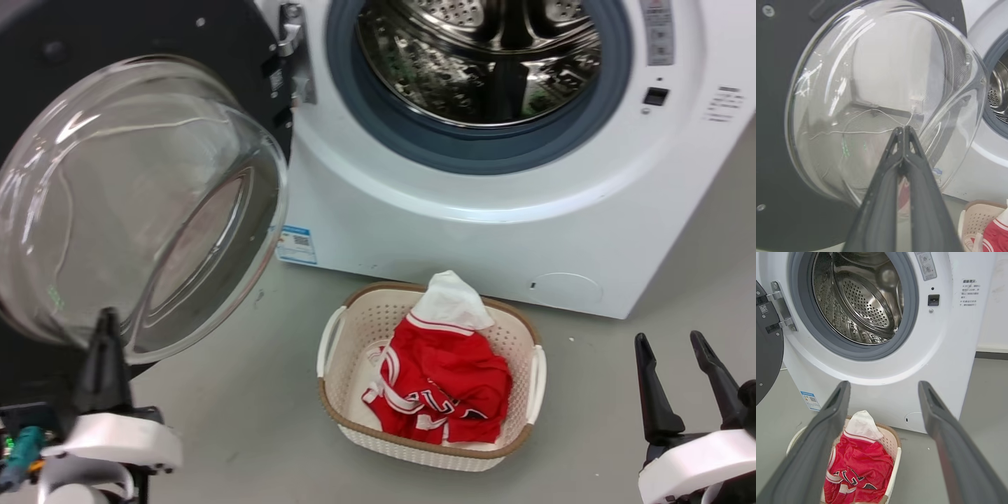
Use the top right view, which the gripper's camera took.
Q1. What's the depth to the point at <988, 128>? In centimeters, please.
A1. about 46.8 centimeters

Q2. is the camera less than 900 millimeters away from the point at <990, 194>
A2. yes

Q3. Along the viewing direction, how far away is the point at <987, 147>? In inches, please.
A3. about 19.4 inches

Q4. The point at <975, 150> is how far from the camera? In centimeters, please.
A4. about 49.8 centimeters

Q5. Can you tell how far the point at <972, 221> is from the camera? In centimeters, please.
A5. about 49.4 centimeters

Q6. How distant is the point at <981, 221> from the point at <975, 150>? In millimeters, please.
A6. about 219 millimeters

